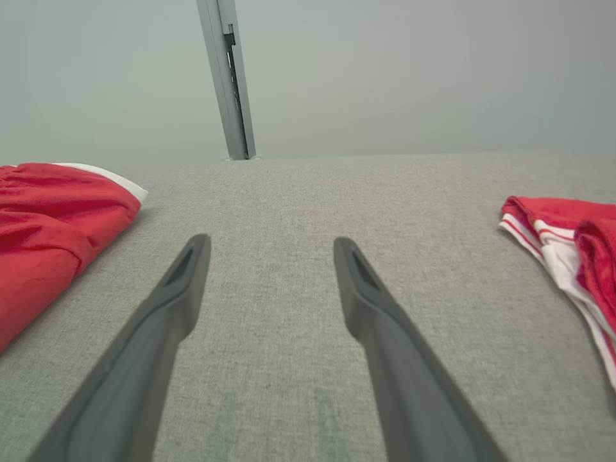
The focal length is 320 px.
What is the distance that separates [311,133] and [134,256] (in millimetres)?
503

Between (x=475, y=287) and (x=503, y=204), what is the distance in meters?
0.115

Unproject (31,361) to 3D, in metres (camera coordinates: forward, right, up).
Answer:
(0.170, -0.167, -0.080)

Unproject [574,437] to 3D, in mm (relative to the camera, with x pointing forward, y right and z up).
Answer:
(144, 117, -90)

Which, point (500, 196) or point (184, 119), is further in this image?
point (184, 119)

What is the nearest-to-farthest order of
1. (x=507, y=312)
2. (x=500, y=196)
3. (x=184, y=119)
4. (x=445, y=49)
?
(x=507, y=312) → (x=500, y=196) → (x=445, y=49) → (x=184, y=119)

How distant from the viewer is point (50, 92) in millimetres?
612

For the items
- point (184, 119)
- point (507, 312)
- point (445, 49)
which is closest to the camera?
point (507, 312)

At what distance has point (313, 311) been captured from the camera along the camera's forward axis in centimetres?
19.6

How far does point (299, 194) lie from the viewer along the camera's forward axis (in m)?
0.312

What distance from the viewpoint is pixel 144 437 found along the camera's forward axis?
57 mm

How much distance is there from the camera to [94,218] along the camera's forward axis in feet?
0.786

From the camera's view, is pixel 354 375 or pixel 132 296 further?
pixel 132 296

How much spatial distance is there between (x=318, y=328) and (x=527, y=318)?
0.393ft

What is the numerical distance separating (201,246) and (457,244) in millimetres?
204

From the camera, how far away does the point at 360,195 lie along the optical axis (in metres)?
0.306

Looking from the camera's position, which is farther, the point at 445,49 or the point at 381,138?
the point at 381,138

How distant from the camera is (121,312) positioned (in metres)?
0.197

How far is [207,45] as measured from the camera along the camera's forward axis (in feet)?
1.878

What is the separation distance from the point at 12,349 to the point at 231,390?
148 mm

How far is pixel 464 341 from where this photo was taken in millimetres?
180

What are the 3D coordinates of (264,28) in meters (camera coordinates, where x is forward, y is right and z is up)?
(0.556, -0.080, 0.367)
